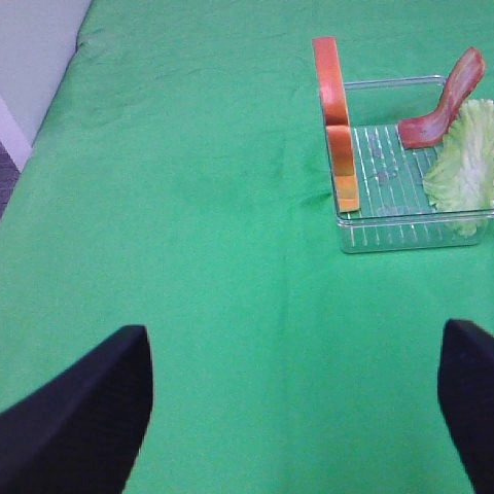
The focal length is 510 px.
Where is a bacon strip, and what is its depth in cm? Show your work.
Position in the image: (445, 98)
Edge pixels: (406, 146), (484, 62)
Apparent span = sqrt((484 - 406)^2 + (146 - 62)^2) = 115 px
Real span: about 10.9 cm
Distance from the camera = focal length * real span / apparent span = 510 * 10.9 / 115 = 48.3 cm
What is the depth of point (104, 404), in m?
0.093
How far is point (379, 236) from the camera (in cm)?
42.6
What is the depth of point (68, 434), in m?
0.079
